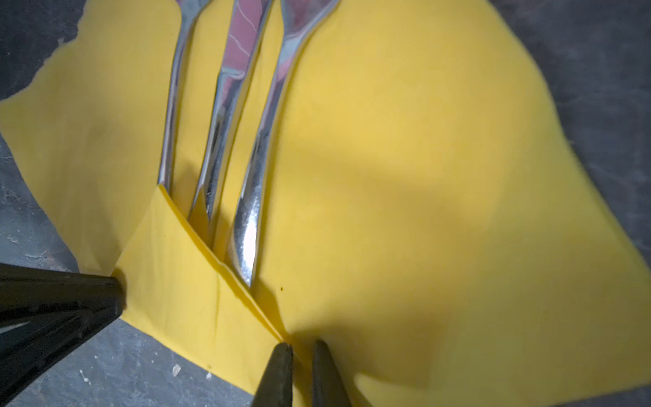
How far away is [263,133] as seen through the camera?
0.10 metres

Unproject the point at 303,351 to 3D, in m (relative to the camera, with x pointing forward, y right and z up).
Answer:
(0.097, -0.008, -0.048)

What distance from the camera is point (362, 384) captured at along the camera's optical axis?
90 millimetres

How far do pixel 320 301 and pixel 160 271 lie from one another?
0.233 feet

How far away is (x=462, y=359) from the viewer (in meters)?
0.08

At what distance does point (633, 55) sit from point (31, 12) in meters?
0.25

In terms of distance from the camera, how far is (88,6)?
0.400ft

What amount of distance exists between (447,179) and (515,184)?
0.051 feet

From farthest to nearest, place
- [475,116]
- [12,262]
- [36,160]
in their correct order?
[12,262], [36,160], [475,116]

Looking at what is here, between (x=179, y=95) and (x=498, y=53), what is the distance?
0.352 feet

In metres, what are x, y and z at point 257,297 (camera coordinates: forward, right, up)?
(0.101, -0.025, -0.032)

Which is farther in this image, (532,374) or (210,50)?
(210,50)

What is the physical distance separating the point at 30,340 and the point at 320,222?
0.12 m

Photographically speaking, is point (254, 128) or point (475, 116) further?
point (254, 128)

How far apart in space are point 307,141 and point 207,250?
0.05 meters

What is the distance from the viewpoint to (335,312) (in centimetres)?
9.2

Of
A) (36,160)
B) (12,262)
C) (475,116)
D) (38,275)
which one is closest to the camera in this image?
(475,116)

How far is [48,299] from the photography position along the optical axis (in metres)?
0.10

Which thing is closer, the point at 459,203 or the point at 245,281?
the point at 459,203

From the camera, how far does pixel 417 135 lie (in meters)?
0.08

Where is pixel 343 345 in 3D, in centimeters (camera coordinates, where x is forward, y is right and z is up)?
(9.2, 0.5, -4.3)

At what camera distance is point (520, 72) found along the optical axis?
0.07 metres

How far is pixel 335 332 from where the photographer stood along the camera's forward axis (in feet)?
0.30
